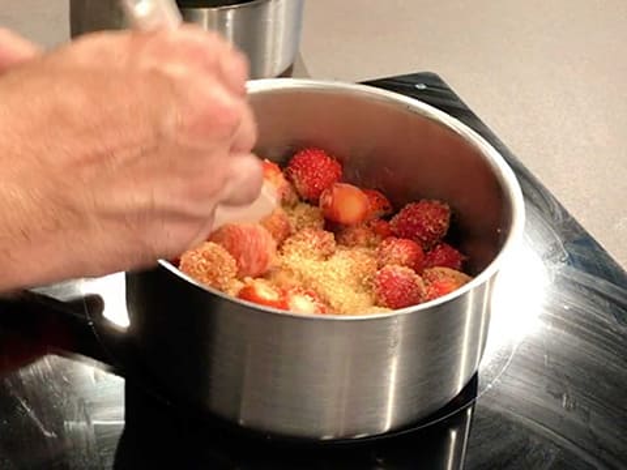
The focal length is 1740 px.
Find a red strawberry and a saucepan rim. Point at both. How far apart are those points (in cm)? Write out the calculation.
Red strawberry: at (247, 247), depth ≈ 82.3 cm
Saucepan rim: at (440, 120), depth ≈ 87.1 cm
Gap across the image ≈ 11.4 cm
Depth gap = 87.1 - 82.3 = 4.8 cm
Total distance = √(gap across the image² + depth gap²) = √(11.4² + 4.8²) = 12.4 cm
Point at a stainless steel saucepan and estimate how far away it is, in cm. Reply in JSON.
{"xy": [342, 346], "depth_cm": 74.4}
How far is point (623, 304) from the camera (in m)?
0.884
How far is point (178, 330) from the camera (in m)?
0.777
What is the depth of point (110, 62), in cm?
69.9
